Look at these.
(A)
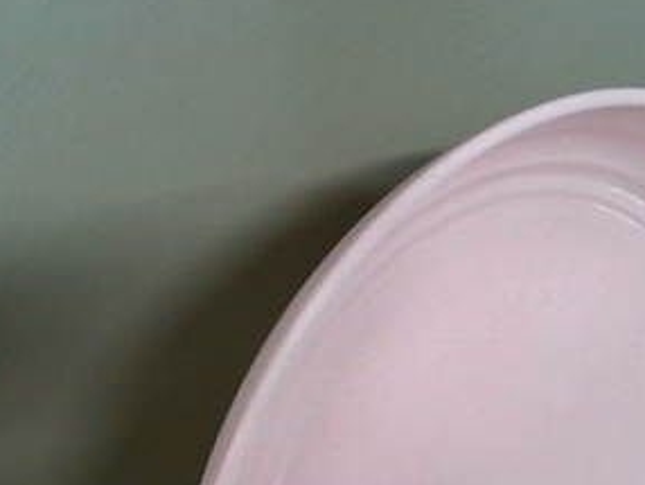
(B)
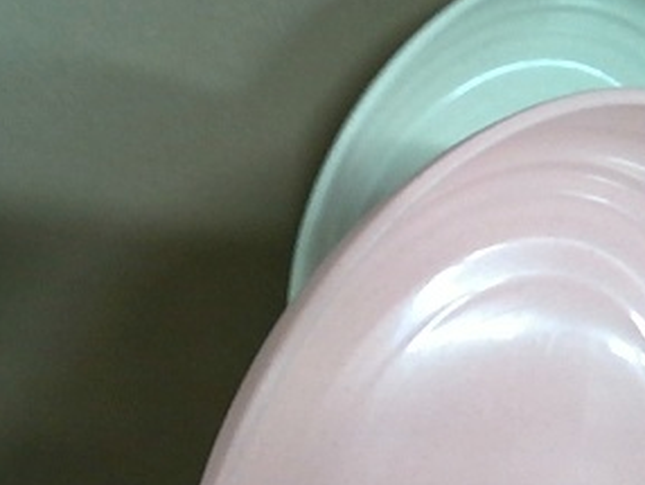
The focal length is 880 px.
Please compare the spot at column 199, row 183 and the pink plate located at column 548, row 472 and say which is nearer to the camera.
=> the pink plate located at column 548, row 472
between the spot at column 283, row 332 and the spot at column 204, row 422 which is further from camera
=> the spot at column 204, row 422
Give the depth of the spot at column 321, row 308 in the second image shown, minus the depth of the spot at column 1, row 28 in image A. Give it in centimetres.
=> -2.2 cm
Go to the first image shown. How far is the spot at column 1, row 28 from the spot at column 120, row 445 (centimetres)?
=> around 8.8 cm
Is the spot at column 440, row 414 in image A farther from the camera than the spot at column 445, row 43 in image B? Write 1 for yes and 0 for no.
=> 0
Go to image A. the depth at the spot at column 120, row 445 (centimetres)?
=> around 18.2 cm
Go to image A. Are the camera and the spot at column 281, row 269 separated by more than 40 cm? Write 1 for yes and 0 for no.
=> 0
